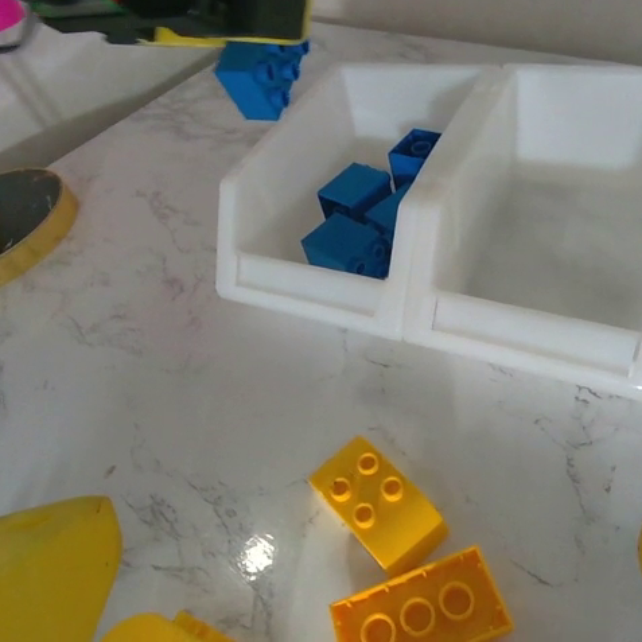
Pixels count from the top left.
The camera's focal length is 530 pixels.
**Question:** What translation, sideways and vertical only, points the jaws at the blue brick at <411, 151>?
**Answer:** right: 1.9 centimeters, up: 2.8 centimeters

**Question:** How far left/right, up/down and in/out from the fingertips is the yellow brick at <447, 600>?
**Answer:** right: 2.6 centimeters, down: 11.0 centimeters, forward: 7.0 centimeters

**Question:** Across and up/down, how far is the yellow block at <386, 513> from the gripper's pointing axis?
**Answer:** right: 0.3 centimeters, down: 9.2 centimeters

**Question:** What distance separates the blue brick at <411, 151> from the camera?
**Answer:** approx. 35.7 centimeters

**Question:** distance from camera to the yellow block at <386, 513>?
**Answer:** approx. 22.0 centimeters

